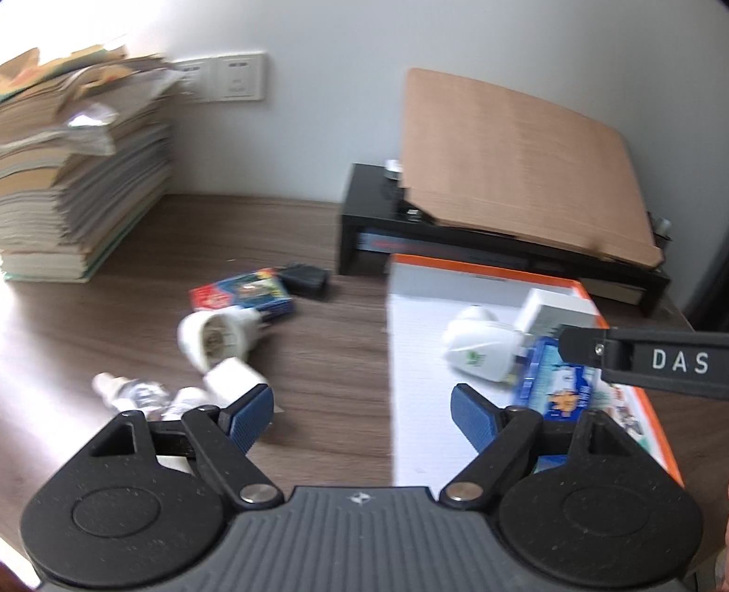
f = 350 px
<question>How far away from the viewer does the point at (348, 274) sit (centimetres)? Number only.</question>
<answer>40.4</answer>
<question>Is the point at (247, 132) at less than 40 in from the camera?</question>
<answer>yes</answer>
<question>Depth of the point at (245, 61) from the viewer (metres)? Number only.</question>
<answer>0.429</answer>
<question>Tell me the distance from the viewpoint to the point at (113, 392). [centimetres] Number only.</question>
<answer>20.7</answer>
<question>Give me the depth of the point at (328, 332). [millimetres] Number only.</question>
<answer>327</answer>
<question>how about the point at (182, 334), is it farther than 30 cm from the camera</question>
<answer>no</answer>
